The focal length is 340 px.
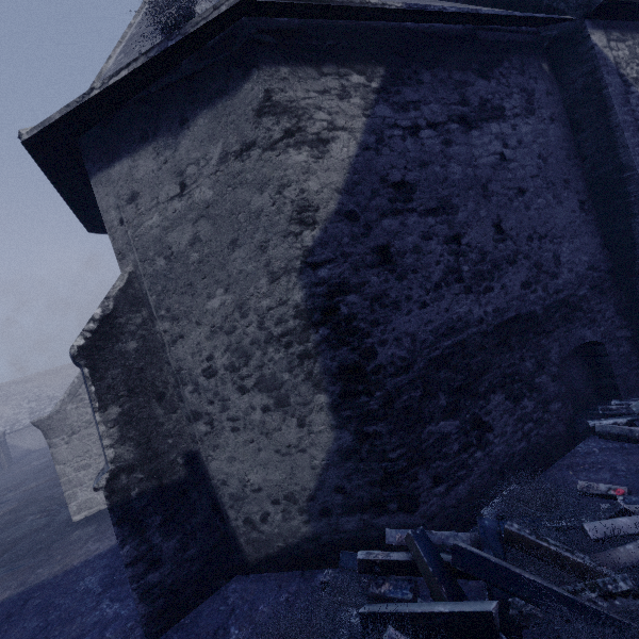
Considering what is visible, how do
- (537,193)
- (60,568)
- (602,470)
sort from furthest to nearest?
(60,568) > (537,193) > (602,470)

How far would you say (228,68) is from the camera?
4.53m

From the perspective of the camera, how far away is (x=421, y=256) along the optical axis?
494cm

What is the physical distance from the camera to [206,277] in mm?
4937

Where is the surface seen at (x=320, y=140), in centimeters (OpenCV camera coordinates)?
(0, -240, 457)

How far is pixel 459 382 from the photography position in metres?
4.89

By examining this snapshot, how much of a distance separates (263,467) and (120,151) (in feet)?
17.2

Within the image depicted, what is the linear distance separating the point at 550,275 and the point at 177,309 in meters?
6.24

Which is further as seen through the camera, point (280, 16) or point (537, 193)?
point (537, 193)

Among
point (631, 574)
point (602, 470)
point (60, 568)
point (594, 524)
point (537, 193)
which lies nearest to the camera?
point (631, 574)

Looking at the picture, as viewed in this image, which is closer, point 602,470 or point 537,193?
point 602,470

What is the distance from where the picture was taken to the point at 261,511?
503 centimetres

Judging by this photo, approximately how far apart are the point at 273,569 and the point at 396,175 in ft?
20.0

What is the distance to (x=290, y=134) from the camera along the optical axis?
4.42m

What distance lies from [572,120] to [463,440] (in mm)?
6520

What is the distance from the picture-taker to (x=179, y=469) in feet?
16.8

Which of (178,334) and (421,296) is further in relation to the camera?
(178,334)

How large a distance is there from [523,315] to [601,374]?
2.55 m

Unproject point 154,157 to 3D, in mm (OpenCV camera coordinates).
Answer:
(-2438, -2401, 5007)

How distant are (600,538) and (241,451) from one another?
4282 mm

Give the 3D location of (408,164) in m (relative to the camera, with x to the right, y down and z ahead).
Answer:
(1.31, -2.29, 5.08)

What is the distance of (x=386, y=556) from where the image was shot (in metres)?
3.94

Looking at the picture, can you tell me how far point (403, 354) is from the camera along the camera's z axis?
4.61 metres
